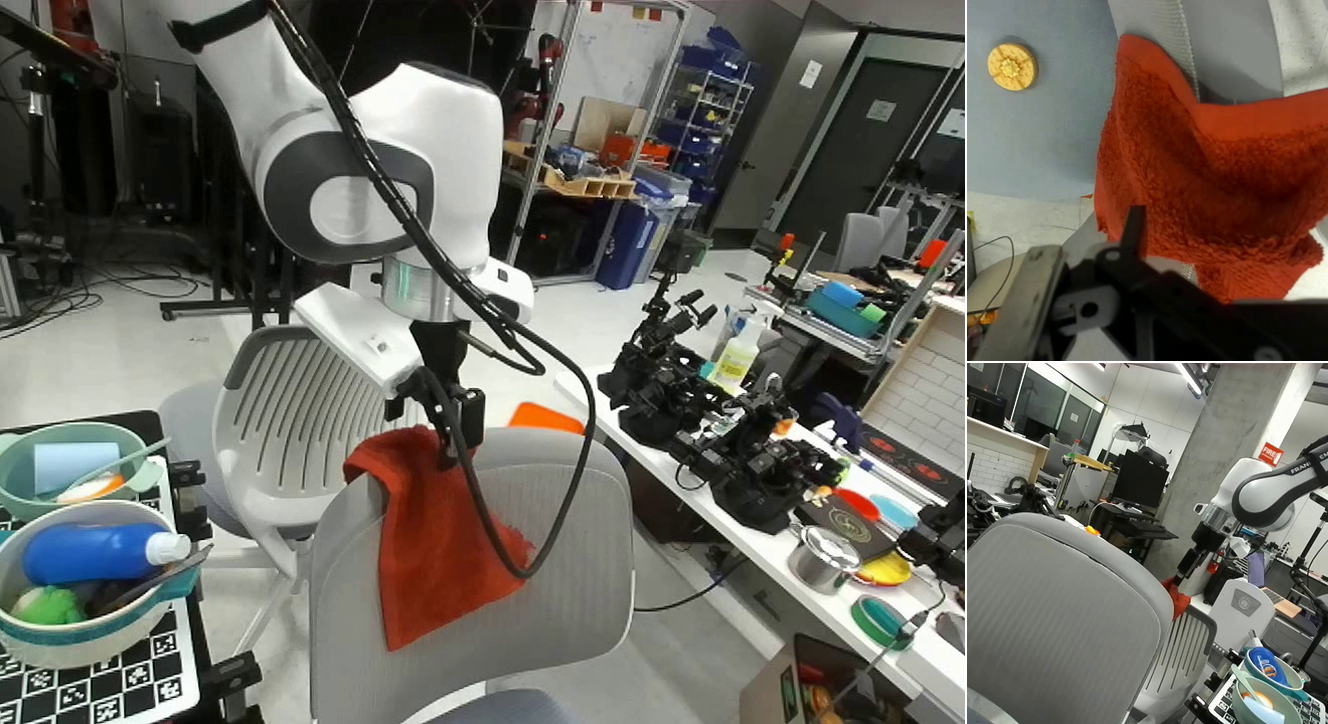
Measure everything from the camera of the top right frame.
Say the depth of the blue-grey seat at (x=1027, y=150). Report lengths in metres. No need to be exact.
0.67 metres
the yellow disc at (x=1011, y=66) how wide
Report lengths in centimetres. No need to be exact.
8 centimetres
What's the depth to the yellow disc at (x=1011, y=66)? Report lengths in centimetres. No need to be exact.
59 centimetres
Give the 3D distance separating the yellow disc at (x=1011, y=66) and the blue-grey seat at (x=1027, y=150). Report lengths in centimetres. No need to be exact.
15 centimetres
